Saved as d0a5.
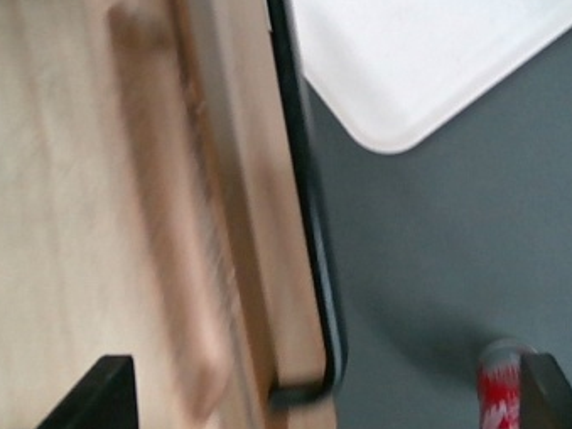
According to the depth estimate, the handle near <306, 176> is 224 mm from the camera.
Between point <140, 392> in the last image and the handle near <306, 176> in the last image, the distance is 156 mm.
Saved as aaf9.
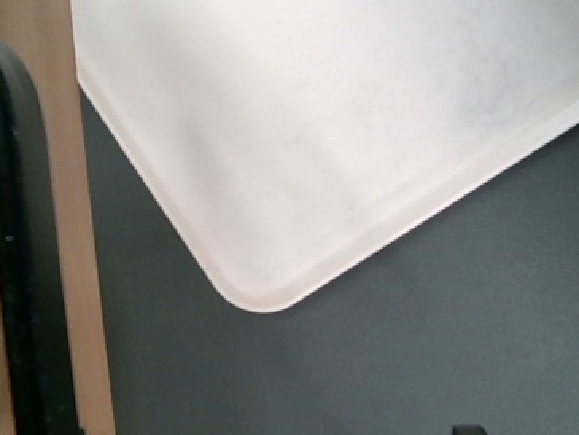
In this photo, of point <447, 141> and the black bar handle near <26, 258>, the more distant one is point <447, 141>.
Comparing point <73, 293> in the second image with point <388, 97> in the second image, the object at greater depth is point <388, 97> in the second image.
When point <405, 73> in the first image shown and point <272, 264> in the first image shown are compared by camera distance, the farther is point <405, 73> in the first image shown.
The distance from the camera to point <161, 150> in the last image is 374 mm.
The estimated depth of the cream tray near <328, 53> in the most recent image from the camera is 356 mm.
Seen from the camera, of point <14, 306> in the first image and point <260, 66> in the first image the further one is point <14, 306> in the first image.
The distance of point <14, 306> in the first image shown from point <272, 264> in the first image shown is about 156 mm.
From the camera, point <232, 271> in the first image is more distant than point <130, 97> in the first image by 37 mm.
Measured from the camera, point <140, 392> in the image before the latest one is 324 mm away.
